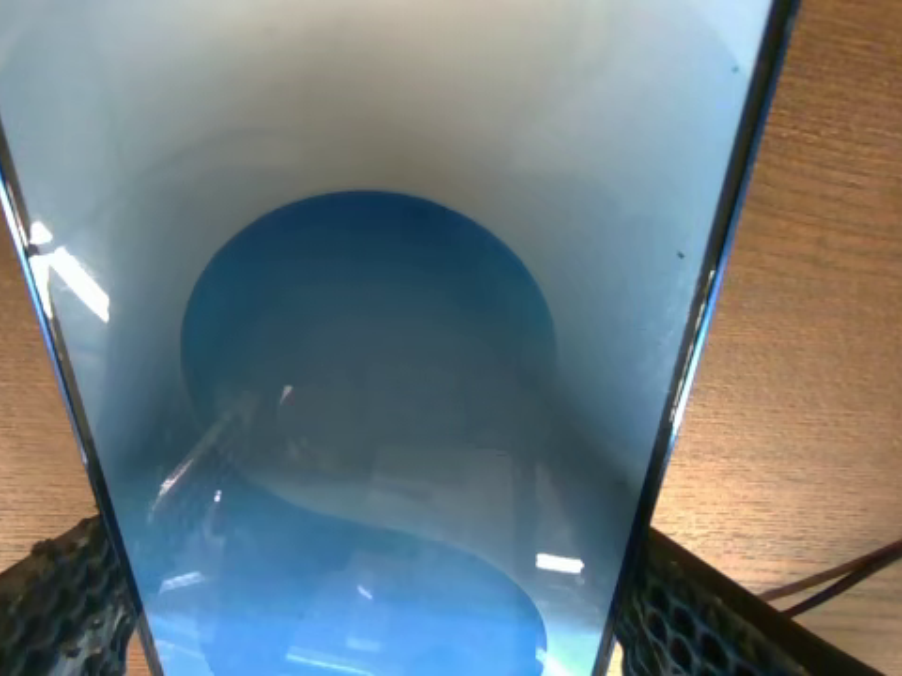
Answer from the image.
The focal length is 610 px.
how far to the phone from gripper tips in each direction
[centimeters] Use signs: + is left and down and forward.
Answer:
[0.1, -5.7, -1.0]
